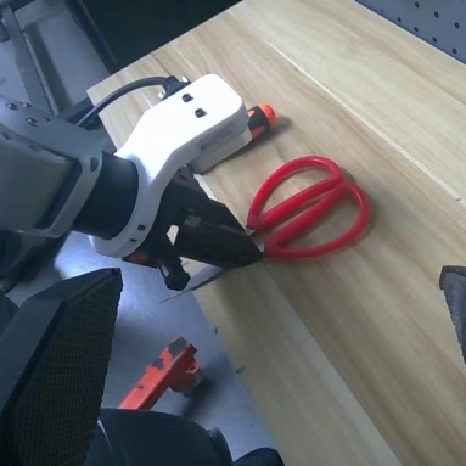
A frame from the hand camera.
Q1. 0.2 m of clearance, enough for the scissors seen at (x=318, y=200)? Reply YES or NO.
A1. YES

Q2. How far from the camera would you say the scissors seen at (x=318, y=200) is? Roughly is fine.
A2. The camera is 14 in from the scissors seen at (x=318, y=200).

